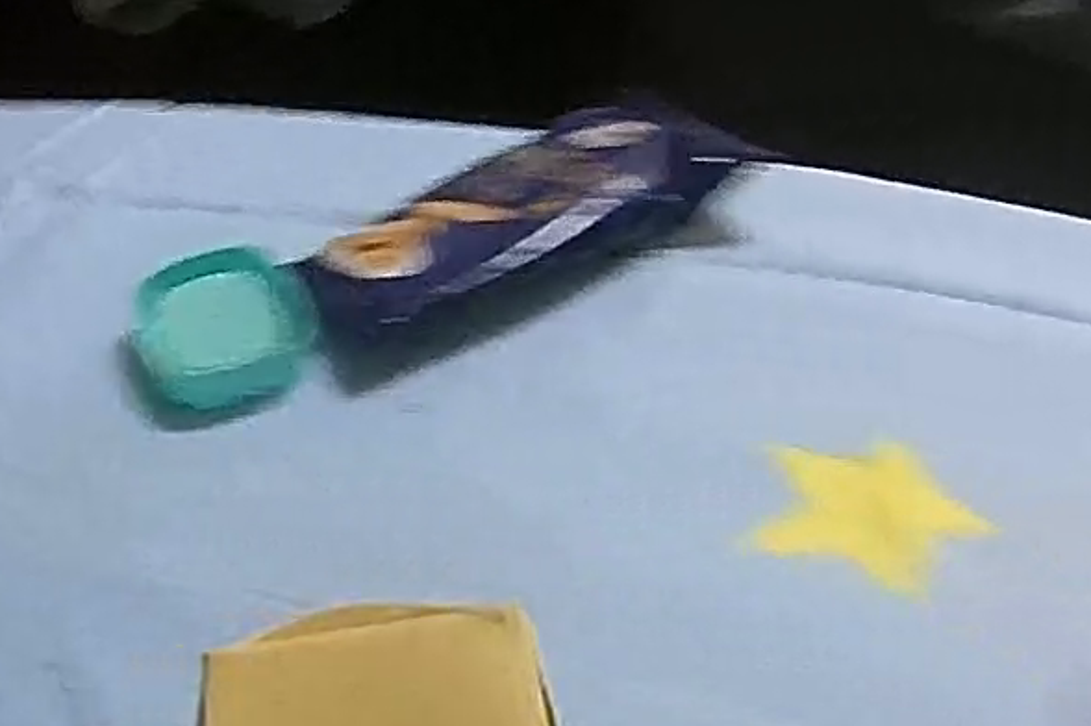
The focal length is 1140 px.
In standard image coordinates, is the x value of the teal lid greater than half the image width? no
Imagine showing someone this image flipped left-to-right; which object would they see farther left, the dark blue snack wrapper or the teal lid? the dark blue snack wrapper
